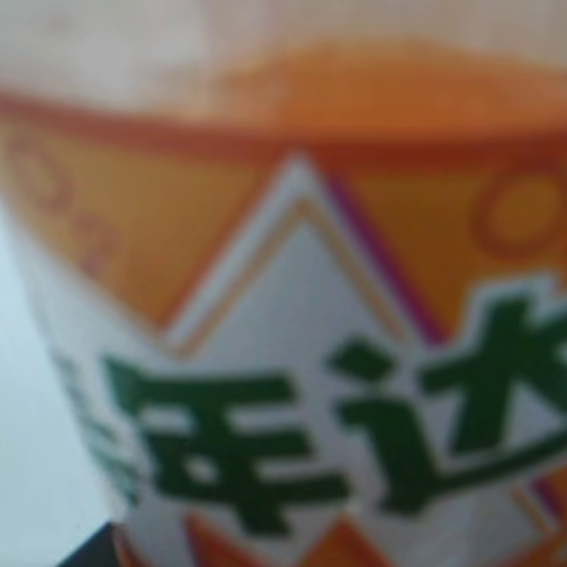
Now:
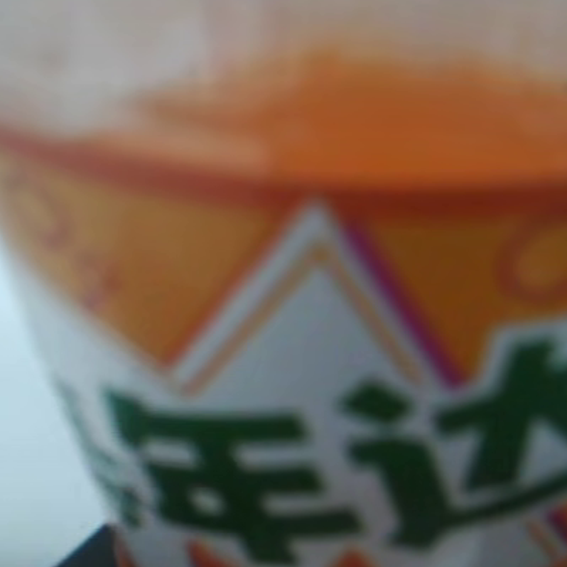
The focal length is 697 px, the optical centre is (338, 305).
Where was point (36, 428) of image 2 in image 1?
[28, 433]
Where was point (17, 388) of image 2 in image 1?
[9, 393]
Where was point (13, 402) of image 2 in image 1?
[5, 408]
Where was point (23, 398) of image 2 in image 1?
[15, 403]
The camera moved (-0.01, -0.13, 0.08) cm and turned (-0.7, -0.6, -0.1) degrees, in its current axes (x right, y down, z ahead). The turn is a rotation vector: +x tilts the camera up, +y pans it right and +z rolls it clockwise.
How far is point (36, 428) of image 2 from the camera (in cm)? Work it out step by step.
Same point in image 1: (28, 433)
Lens distortion: small
Without the rotation = (28, 433) rotated by (0.7, 0.6, 0.1) degrees = (37, 423)
Shift in y = 423 - 428 = -5 px, too small to triangulate
Depth by eye: about 21.1 cm
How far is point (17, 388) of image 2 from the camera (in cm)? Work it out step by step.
Same point in image 1: (9, 393)
Lens distortion: small
Without the rotation = (9, 393) rotated by (0.7, 0.6, 0.1) degrees = (18, 383)
Shift in y = 383 - 388 = -5 px, too small to triangulate
Depth by eye: about 22.2 cm
